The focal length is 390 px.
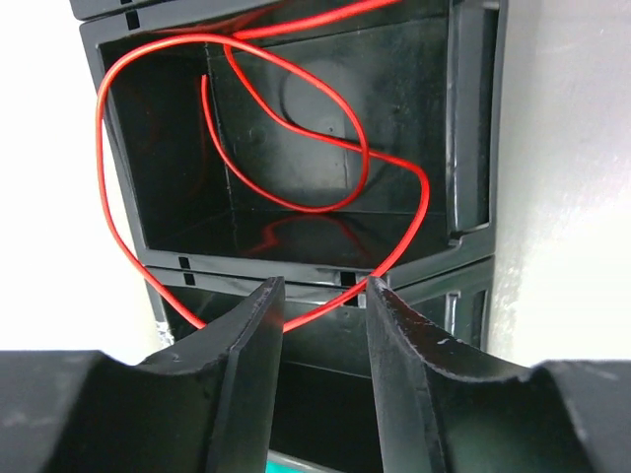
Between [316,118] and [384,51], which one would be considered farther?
[316,118]

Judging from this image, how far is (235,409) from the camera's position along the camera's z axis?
0.072 m

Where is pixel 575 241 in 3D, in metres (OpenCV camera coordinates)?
(0.128, 0.002, 0.192)

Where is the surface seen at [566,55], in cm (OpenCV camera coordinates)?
(10.9, -8.1, 16.9)

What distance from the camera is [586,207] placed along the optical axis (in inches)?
7.29

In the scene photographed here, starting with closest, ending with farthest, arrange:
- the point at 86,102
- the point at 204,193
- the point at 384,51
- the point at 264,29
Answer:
the point at 264,29 → the point at 384,51 → the point at 204,193 → the point at 86,102

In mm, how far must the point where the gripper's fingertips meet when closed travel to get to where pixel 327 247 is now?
38

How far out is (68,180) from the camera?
344 millimetres

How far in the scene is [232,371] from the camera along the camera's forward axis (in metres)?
0.070

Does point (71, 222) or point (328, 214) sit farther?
point (71, 222)

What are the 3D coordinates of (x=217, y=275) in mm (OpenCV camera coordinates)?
(-52, 19, 193)

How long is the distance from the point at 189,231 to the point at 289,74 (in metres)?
0.109

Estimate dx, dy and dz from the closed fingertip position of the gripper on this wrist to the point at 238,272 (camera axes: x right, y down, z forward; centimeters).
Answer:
(-4.1, -0.2, 3.6)

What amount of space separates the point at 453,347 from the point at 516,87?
152mm

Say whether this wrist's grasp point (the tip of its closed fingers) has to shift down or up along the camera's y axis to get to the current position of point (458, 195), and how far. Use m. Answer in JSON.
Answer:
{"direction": "up", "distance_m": 0.037}

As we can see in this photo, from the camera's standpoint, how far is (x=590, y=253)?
19.1 centimetres

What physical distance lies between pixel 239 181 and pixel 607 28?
209mm

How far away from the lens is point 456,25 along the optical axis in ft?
0.478

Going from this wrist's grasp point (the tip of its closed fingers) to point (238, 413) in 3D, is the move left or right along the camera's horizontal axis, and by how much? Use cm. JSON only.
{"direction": "left", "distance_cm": 1.7}

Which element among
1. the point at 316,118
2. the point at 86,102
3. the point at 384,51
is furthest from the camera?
the point at 86,102

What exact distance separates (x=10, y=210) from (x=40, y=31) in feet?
0.590

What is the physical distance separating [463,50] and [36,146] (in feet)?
1.169

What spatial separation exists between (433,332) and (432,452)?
3.2cm

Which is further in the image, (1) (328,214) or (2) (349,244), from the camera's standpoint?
(1) (328,214)

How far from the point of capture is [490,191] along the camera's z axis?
0.169 meters

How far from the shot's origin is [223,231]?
0.227m

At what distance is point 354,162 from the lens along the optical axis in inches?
8.79
